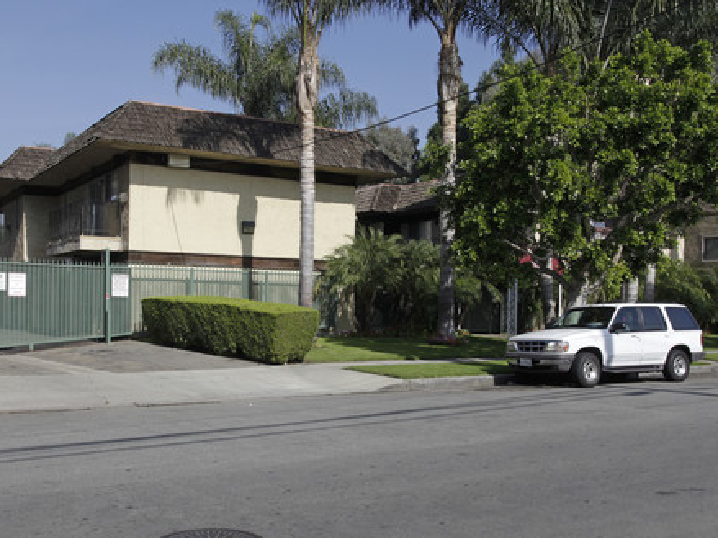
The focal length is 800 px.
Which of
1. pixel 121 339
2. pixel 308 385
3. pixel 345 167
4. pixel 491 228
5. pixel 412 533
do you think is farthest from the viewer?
pixel 345 167

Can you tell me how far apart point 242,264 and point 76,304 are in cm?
634

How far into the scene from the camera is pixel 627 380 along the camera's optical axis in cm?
1757

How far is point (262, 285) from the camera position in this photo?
24.5 metres

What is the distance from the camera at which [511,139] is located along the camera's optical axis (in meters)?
17.7

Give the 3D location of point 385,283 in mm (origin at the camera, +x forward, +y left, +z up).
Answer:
(25569, -820, -471)

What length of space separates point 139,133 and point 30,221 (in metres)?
10.6

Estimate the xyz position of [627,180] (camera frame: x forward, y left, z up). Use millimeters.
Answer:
(18164, -5937, 1964)

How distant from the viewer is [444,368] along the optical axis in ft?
56.5

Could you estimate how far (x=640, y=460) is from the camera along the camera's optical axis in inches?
317

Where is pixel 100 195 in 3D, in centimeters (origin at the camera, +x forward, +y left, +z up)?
(2604, 863, 246)

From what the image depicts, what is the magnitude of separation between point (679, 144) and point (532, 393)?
681 cm

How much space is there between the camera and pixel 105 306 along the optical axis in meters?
21.6

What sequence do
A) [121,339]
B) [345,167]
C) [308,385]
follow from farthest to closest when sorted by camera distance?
[345,167], [121,339], [308,385]

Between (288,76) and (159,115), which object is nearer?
(159,115)

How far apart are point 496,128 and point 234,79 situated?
64.7ft

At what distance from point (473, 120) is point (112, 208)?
12.4 meters

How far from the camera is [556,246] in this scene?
17625 mm

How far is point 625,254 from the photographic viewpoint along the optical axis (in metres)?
19.1

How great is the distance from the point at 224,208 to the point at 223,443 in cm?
1747

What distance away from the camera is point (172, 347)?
66.6 ft

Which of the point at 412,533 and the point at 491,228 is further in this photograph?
the point at 491,228

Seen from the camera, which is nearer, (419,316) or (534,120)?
(534,120)
